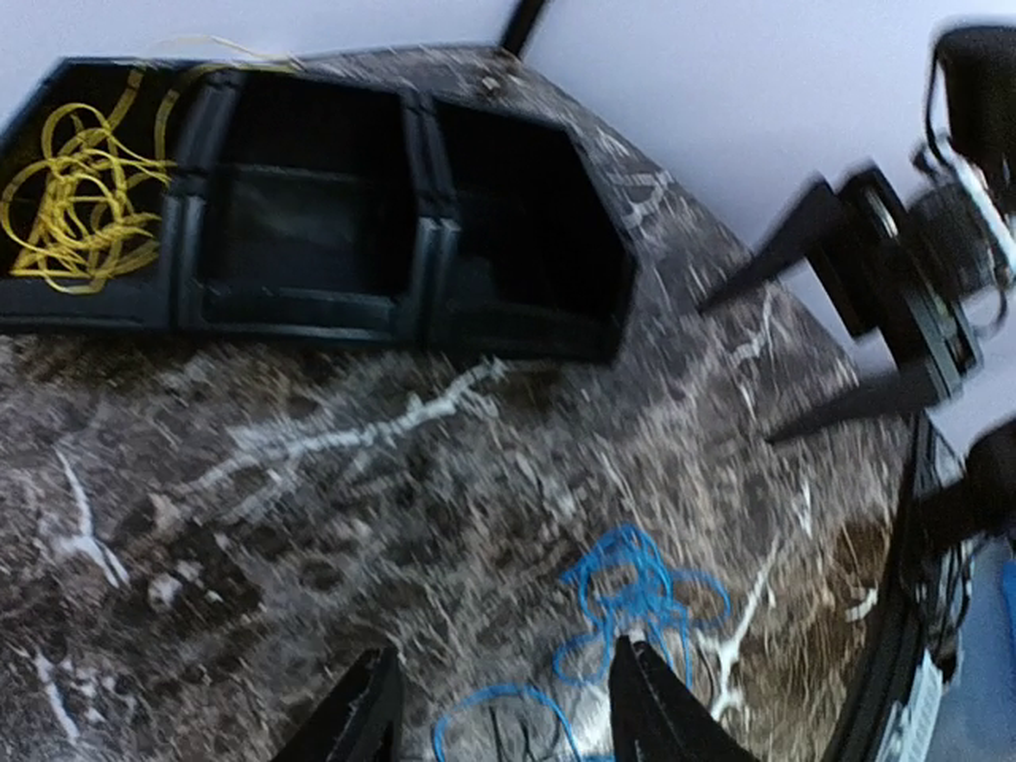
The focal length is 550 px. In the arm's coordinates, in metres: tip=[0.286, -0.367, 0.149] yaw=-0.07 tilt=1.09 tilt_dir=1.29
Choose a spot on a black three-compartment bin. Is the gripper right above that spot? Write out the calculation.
Black three-compartment bin: at (340, 213)
Spot straight below the gripper: (380, 697)
Gap right in the image ≈ -0.060 m
Gap up in the image ≈ 0.279 m
Image right, in the arm's axes = (cos(yaw), sin(yaw)) = (cos(-0.07), sin(-0.07)) = (0.998, -0.070)
Image up, in the arm's axes = (-sin(yaw), cos(yaw)) = (0.070, 0.998)
Move = gap right × image right + gap up × image up = -0.060 × (0.998, -0.070) + 0.279 × (0.070, 0.998) = (-0.040, 0.283) m
New position = tip + move = (0.286, -0.367) + (-0.040, 0.283) = (0.246, -0.084) m
Distance to move = √((-0.040)² + 0.283²) = 0.286 m
Lined up (within 0.02 m)? 0.286 ≥ 0.02, so no
